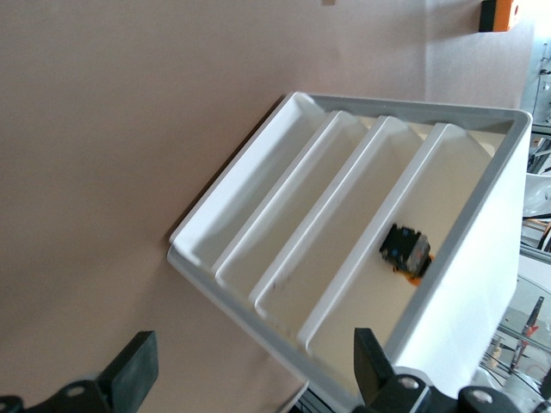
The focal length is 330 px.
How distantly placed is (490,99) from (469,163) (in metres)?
0.910

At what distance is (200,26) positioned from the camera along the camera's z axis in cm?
35.4

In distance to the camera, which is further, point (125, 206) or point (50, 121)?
point (125, 206)

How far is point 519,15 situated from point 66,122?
1.000 metres

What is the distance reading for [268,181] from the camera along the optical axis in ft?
1.492

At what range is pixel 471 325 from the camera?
338 mm

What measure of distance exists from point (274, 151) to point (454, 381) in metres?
0.342

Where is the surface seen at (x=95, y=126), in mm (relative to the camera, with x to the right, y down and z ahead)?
(-173, -80, 313)

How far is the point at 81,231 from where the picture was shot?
332mm

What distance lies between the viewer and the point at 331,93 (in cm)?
52.7

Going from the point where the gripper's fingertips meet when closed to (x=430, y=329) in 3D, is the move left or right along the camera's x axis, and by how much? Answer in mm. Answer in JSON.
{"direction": "right", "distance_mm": 123}

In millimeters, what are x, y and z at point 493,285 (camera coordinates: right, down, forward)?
(233, 81, 358)

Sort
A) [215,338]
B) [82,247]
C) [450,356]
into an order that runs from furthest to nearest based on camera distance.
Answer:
1. [215,338]
2. [82,247]
3. [450,356]

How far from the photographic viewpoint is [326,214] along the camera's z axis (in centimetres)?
34.6

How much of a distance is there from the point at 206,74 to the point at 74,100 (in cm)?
13.9

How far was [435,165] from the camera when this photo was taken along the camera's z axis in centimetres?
32.7

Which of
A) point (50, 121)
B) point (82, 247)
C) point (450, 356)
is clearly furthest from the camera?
point (82, 247)

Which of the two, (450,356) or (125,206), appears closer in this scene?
(450,356)

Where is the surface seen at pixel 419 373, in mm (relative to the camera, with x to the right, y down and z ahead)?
(110, 128, 258)

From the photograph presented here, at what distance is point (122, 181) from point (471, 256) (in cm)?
33.4

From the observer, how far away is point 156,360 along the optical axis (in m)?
0.151

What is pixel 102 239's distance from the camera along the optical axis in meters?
0.348

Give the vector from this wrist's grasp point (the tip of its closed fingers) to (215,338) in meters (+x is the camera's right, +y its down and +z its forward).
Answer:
(-0.085, 0.134, 0.343)

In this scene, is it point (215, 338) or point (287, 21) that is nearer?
point (287, 21)

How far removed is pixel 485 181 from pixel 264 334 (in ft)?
0.719

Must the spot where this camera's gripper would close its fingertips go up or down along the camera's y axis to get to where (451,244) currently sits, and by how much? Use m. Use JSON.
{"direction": "up", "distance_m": 0.037}

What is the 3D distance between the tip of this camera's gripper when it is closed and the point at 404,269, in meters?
0.188
